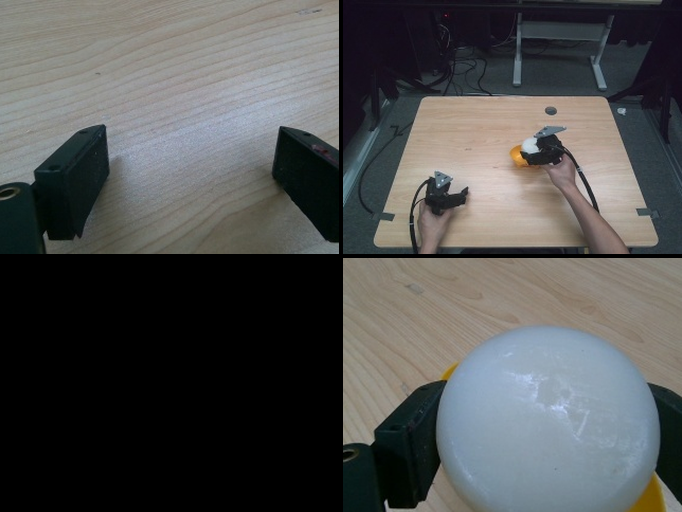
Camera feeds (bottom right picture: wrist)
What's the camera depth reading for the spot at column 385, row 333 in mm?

241

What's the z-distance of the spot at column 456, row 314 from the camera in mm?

252

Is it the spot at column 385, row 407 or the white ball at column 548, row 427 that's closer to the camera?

white ball at column 548, row 427

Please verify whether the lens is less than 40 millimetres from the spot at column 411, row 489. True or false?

False

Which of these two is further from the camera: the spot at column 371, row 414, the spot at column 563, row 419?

spot at column 371, row 414

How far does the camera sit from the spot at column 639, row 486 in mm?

66

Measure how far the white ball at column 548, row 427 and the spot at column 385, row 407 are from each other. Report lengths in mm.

168

